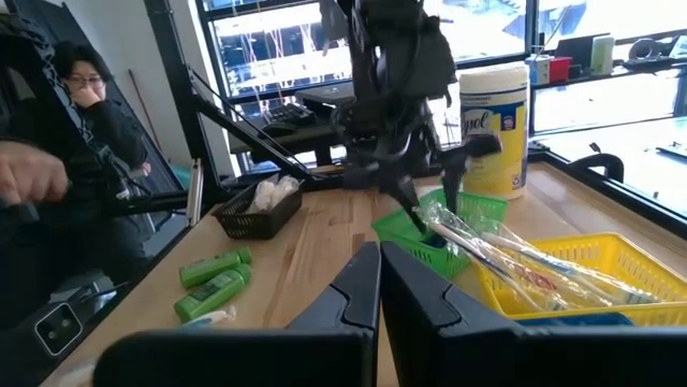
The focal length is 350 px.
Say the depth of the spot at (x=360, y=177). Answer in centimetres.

41.9 centimetres.

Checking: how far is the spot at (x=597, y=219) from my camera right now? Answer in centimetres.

48.8 centimetres.

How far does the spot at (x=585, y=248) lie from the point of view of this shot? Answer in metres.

0.351 metres.

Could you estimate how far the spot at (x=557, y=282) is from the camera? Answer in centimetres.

31.2 centimetres.

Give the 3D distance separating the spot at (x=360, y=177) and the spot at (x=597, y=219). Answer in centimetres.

34.8 centimetres.

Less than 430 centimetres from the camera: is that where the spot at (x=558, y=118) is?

Yes.

